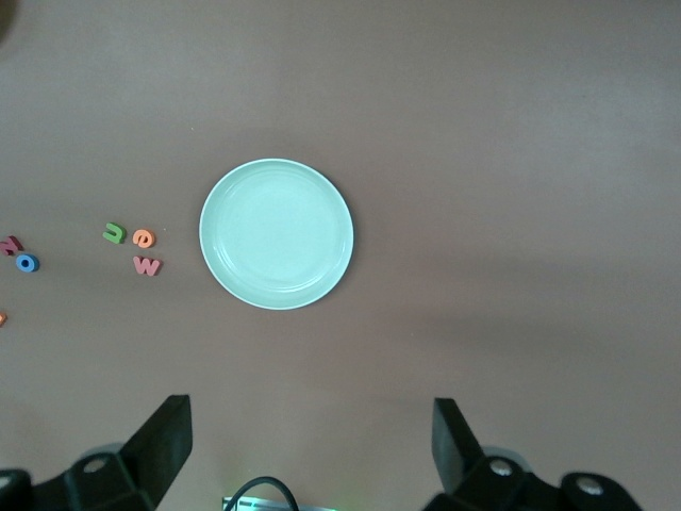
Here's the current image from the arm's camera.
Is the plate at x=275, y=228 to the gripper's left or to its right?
left
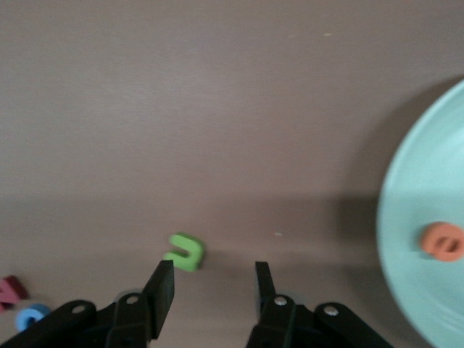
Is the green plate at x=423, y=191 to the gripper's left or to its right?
right
